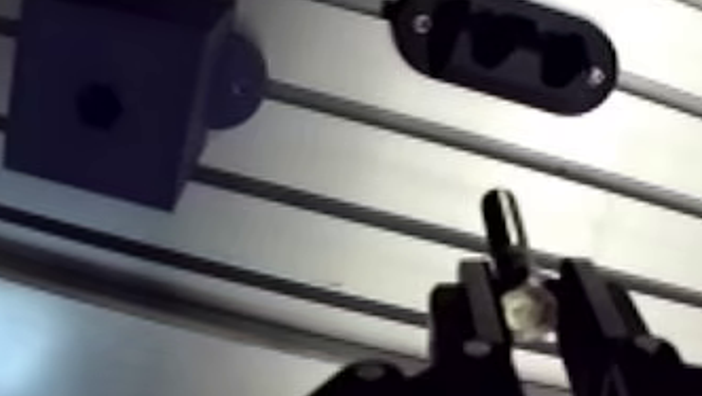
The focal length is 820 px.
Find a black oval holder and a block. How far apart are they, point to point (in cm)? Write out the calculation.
Black oval holder: pixel (510, 45), depth ~ 34.2 cm
Block: pixel (115, 83), depth ~ 29.2 cm
Gap across the image ~ 15.7 cm
Depth gap = 34.2 - 29.2 = 5.0 cm
Distance = sqrt(gap across the image**2 + depth gap**2) = sqrt(15.7**2 + 5.0**2) = 16.5 cm
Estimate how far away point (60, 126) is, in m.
0.298
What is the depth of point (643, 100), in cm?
37.1
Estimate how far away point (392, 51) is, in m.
0.360
